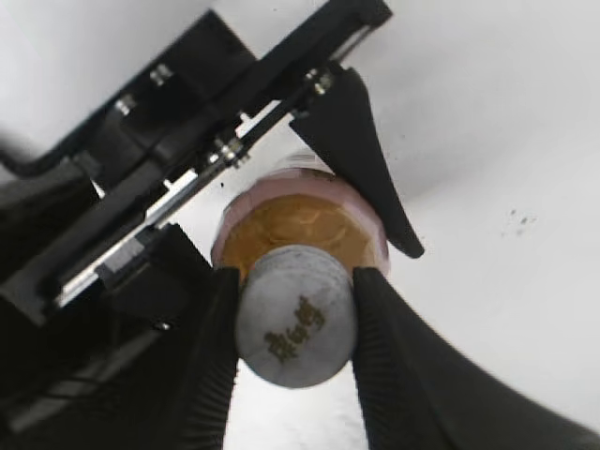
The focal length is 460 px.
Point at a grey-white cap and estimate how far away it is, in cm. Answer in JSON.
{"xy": [296, 328], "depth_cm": 10.2}
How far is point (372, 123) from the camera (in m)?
0.148
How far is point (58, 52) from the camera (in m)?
0.309
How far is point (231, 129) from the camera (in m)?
0.131
